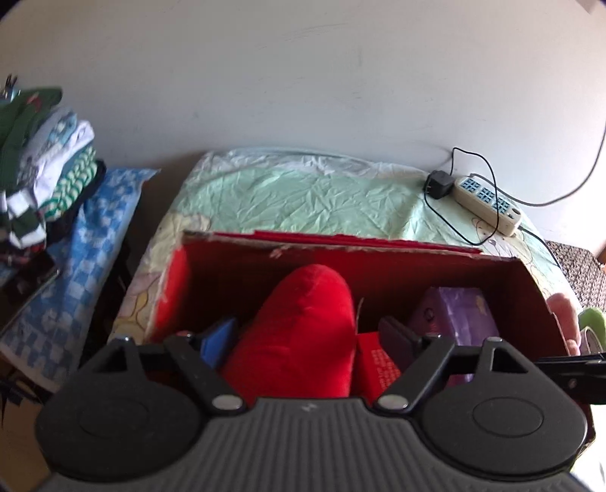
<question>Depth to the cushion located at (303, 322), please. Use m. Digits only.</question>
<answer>0.126</answer>
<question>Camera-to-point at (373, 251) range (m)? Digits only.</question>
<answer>0.184</answer>
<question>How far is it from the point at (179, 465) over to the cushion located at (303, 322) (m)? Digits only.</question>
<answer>0.091</answer>
